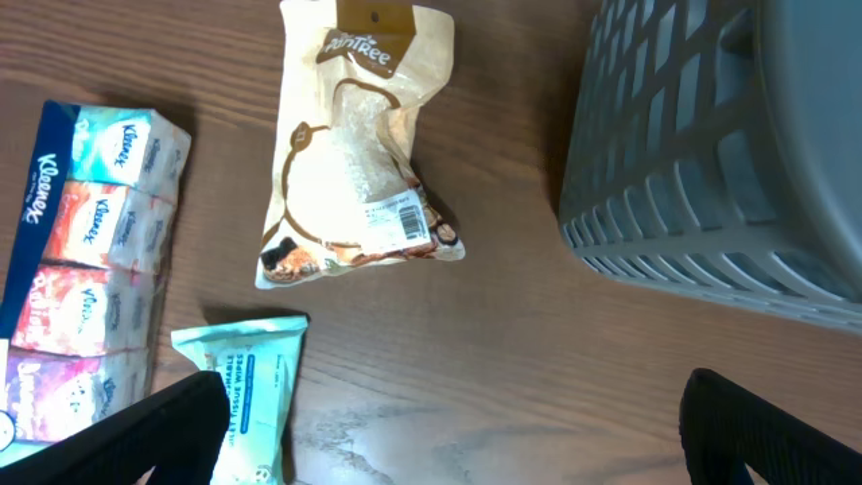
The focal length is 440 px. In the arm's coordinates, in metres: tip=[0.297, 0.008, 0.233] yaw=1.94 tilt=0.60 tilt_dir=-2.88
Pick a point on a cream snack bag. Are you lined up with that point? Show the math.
Cream snack bag: at (352, 216)
Spot straight below the gripper: (407, 329)
Error right in the image ≈ -0.042 m
Error up in the image ≈ 0.082 m
Image right, in the arm's axes = (cos(yaw), sin(yaw)) = (cos(1.94), sin(1.94)) = (-0.361, 0.933)
Image up, in the arm's axes = (-sin(yaw), cos(yaw)) = (-0.933, -0.361)
Move = error right × image right + error up × image up = -0.042 × (-0.361, 0.933) + 0.082 × (-0.933, -0.361) = (-0.061, -0.069) m
New position = tip + move = (0.297, 0.008) + (-0.061, -0.069) = (0.236, -0.061) m
Length of the move = √((-0.061)² + (-0.069)²) = 0.092 m
Lined up (within 0.02 m)? 0.092 ≥ 0.02, so no
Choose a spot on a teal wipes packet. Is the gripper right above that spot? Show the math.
Teal wipes packet: at (249, 349)
Spot straight below the gripper: (407, 329)
Error right in the image ≈ -0.108 m
Error up in the image ≈ -0.013 m
Image right, in the arm's axes = (cos(yaw), sin(yaw)) = (cos(1.94), sin(1.94)) = (-0.361, 0.933)
Image up, in the arm's axes = (-sin(yaw), cos(yaw)) = (-0.933, -0.361)
Move = error right × image right + error up × image up = -0.108 × (-0.361, 0.933) + (-0.013) × (-0.933, -0.361) = (0.051, -0.096) m
New position = tip + move = (0.297, 0.008) + (0.051, -0.096) = (0.348, -0.088) m
Length of the move = √(0.051² + (-0.096)²) = 0.109 m
Lined up (within 0.02 m)? 0.109 ≥ 0.02, so no
